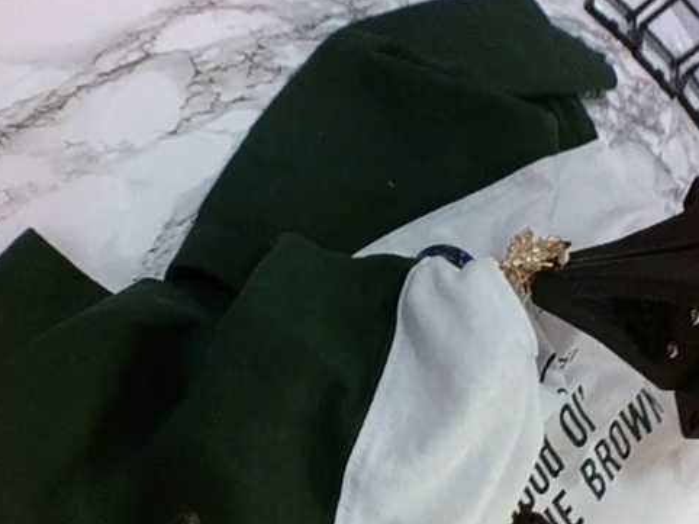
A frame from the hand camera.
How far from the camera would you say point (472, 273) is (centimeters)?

Approximately 16.1 cm

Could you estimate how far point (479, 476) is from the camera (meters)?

Approximately 0.142 m

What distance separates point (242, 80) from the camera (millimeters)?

Approximately 251 mm

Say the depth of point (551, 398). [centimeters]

Approximately 25.8 cm

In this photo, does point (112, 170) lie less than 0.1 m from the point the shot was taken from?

No

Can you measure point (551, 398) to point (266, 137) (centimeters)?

Approximately 21.1 cm

